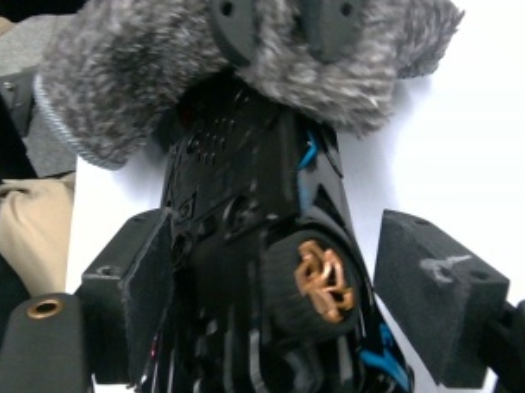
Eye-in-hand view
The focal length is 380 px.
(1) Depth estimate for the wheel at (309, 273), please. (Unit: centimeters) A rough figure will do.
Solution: 8 cm.
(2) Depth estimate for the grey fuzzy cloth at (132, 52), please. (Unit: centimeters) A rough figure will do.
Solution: 12 cm.
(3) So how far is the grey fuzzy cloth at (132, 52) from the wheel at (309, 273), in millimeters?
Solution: 93 mm.
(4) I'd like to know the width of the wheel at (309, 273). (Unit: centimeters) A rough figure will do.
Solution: 2 cm.
